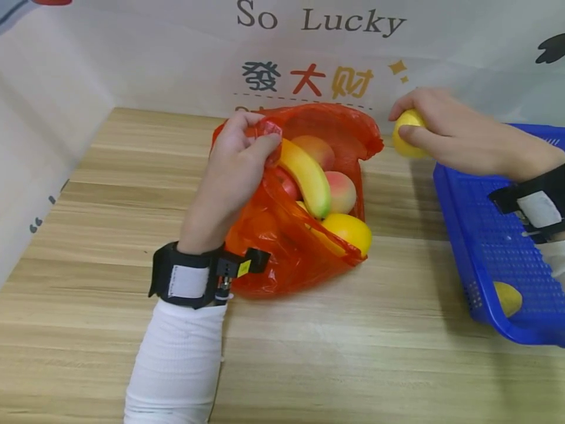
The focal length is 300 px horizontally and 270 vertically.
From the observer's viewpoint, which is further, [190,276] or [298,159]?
[298,159]

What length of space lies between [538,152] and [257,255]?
0.906 feet

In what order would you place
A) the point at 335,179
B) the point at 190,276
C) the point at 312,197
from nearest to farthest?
1. the point at 190,276
2. the point at 312,197
3. the point at 335,179

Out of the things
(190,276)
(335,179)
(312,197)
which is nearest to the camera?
(190,276)

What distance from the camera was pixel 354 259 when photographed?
1.239 feet

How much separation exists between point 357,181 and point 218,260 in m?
0.30

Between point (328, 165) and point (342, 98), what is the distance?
0.14m

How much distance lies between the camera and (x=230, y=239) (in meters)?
0.38

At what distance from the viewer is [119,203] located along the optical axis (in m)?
0.50

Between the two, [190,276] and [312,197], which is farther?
[312,197]

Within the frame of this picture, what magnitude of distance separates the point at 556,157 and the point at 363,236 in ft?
0.74

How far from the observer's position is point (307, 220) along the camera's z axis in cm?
34.2

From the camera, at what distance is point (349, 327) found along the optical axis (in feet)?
1.29

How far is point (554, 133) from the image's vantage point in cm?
44.0

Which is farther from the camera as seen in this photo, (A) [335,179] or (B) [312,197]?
(A) [335,179]

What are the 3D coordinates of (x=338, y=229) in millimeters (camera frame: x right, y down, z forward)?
(74, 25, 393)

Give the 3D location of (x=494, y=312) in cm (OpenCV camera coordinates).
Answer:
(22.1, 11.7, 29.7)

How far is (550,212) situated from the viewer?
0.22 m

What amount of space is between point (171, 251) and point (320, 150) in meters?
0.28

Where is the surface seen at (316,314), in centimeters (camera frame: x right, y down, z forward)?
(4.6, 15.1, 40.3)

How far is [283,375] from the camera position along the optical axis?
0.37 m

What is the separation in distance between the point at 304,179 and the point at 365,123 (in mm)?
108

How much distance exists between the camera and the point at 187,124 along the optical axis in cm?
58.8
